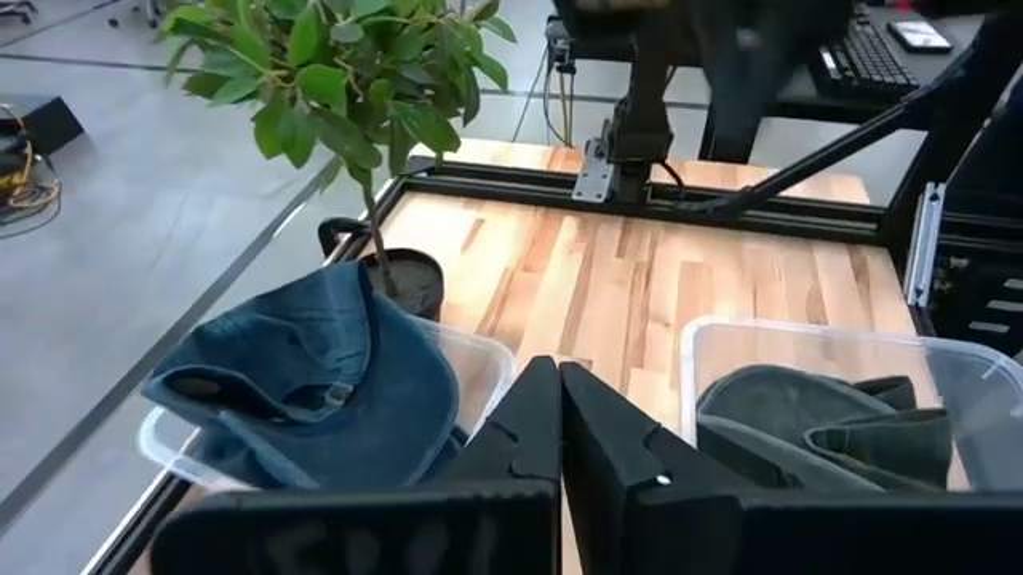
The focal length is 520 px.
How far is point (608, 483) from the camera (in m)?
0.071
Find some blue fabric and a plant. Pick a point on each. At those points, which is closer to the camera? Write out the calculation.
Blue fabric: pixel (310, 380), depth ≈ 45.1 cm
Plant: pixel (354, 69), depth ≈ 34.4 cm
Depths: 34.4 < 45.1
Closer: plant
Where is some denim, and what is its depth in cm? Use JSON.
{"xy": [819, 433], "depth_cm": 42.2}
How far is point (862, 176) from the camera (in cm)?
81.3
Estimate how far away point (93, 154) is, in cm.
275.2
